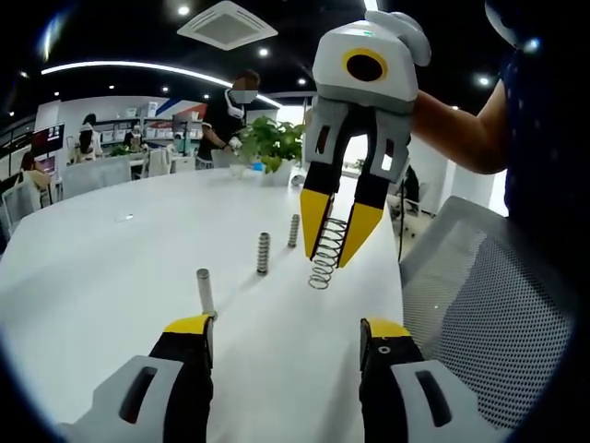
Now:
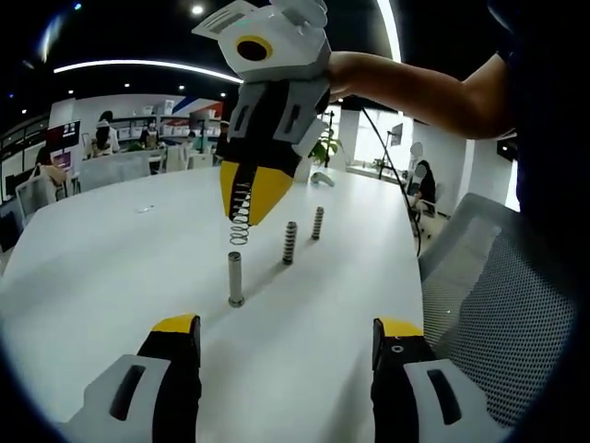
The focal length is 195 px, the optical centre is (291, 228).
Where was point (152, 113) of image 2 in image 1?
[136, 115]
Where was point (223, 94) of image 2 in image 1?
[206, 96]
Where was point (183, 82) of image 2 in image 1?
[167, 84]
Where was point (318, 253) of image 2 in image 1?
[295, 260]
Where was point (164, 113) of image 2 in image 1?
[148, 116]
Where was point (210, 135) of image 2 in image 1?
[193, 137]
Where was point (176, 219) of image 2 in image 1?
[154, 228]
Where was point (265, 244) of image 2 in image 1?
[240, 254]
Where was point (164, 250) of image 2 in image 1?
[141, 263]
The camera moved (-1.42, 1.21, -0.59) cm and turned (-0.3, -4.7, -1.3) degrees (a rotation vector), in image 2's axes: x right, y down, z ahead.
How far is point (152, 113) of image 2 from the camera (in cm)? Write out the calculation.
Match in image 1: (136, 115)
Lens distortion: too large to triangulate
Depth ≈ 315.3 cm
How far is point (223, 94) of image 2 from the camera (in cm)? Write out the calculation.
Match in image 1: (206, 96)
Lens distortion: too large to triangulate
Depth ≈ 401.3 cm
